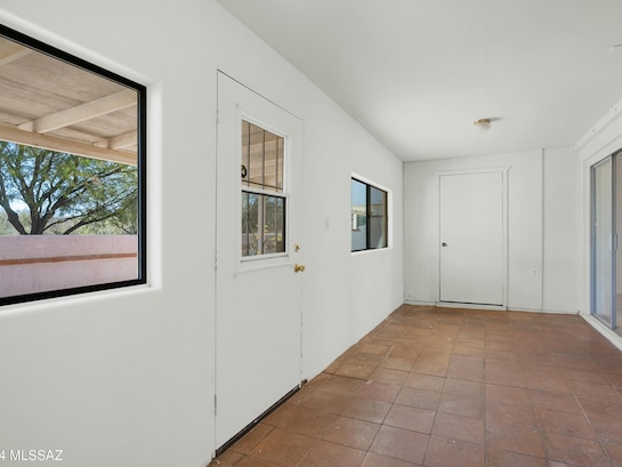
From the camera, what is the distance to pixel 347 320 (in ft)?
12.4

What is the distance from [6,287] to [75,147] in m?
0.58

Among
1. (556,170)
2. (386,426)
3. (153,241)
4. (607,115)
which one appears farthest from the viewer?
(556,170)

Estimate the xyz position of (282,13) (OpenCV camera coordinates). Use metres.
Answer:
(-0.17, -1.30, 2.13)

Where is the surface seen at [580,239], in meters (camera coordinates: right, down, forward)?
(3.95, 0.08, 5.02)

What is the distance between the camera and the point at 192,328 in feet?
6.14

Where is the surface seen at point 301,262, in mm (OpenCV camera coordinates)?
(-69, 231, 2888)

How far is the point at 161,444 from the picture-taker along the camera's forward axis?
1.70 m

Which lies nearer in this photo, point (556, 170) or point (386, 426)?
point (386, 426)

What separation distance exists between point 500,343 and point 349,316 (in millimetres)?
1755

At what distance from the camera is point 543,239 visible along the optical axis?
5.31m

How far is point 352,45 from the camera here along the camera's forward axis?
8.05 ft

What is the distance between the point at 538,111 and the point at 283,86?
283cm

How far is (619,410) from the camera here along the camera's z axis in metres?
2.37

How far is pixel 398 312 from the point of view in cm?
554

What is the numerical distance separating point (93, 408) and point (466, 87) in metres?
3.42

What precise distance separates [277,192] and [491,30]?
1.77 meters

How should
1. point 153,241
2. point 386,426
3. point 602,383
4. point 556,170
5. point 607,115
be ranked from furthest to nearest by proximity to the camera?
1. point 556,170
2. point 607,115
3. point 602,383
4. point 386,426
5. point 153,241

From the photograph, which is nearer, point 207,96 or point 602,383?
point 207,96

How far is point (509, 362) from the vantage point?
3340 mm

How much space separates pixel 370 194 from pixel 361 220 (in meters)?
0.50

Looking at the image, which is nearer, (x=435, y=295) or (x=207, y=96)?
(x=207, y=96)

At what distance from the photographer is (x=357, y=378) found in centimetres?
306
